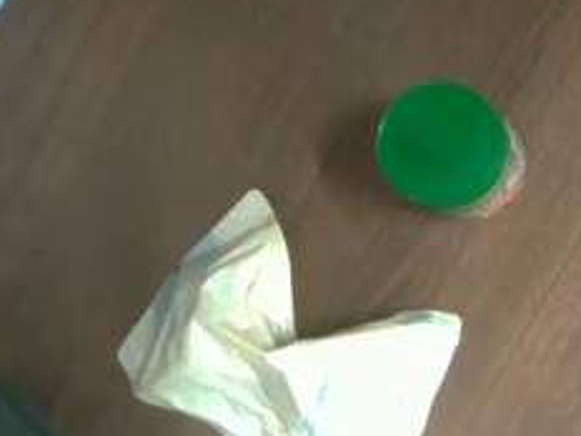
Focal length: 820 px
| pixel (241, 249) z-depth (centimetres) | 52.4 |
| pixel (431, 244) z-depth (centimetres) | 50.0 |
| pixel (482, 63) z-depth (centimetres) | 49.6 |
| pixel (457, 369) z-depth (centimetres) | 48.6 |
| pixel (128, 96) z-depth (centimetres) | 61.4 |
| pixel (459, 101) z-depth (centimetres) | 41.6 |
